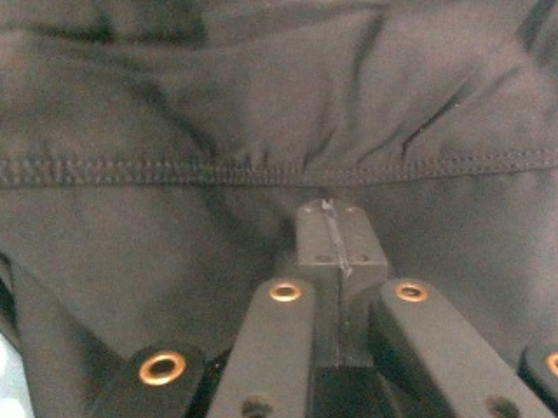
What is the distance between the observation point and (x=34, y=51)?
10.5 cm

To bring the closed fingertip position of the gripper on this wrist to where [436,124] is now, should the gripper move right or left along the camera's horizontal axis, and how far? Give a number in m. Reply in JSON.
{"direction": "right", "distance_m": 0.043}

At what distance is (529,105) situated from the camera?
0.13 m

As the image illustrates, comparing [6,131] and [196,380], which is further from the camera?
[6,131]

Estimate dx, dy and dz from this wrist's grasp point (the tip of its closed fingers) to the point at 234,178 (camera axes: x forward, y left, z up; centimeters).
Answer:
(1.5, 2.8, 1.8)

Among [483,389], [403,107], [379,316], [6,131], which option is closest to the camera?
[483,389]

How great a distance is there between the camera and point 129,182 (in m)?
0.12

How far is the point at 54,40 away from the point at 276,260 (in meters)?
0.09

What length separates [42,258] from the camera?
0.11m

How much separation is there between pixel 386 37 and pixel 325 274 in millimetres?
79

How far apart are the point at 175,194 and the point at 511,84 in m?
0.12

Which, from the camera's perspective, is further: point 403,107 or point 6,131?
point 403,107

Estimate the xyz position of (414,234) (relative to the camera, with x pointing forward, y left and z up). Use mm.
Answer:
(140, -50, -9)

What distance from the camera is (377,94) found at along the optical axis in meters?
0.12

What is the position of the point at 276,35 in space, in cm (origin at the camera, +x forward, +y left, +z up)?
(11.4, 0.1, 5.2)

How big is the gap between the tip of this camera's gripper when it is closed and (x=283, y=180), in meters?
0.03

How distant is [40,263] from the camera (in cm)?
11.2

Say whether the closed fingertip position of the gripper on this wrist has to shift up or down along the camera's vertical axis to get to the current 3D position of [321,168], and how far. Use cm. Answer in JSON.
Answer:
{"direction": "up", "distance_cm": 2.2}

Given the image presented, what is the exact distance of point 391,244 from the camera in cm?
13.7

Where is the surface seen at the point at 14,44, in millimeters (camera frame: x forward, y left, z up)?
(102, 70, 44)

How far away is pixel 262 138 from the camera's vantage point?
0.413 feet

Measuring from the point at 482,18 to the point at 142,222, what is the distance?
12.4 centimetres

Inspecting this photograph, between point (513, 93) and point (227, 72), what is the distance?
0.10 meters

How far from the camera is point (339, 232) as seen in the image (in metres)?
0.09

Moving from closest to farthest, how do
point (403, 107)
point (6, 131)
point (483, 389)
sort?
point (483, 389), point (6, 131), point (403, 107)

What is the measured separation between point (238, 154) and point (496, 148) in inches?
3.61

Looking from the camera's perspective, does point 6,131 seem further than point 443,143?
No
